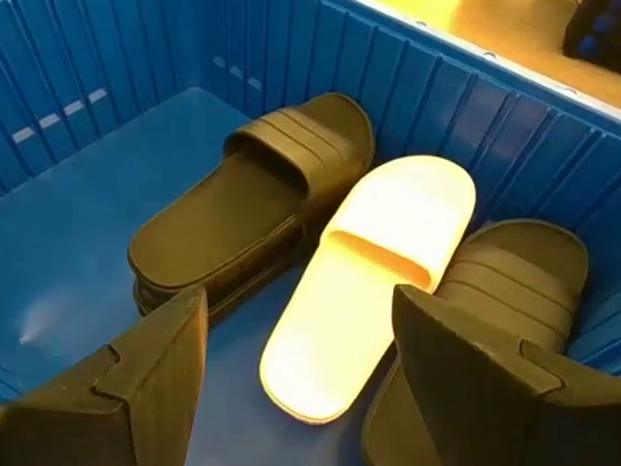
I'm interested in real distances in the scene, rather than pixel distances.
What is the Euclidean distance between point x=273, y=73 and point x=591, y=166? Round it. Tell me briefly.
Estimated: 33 centimeters.

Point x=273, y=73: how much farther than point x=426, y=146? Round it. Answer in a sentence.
I'd say 8 centimeters.

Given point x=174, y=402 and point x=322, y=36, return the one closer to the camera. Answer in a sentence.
Point x=174, y=402 is nearer the lens.

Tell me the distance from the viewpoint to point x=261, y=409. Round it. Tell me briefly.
Somewhere near 37 centimeters.

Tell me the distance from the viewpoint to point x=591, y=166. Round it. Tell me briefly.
35 centimeters, roughly.

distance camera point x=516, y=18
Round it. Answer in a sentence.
I'd say 255 centimeters.

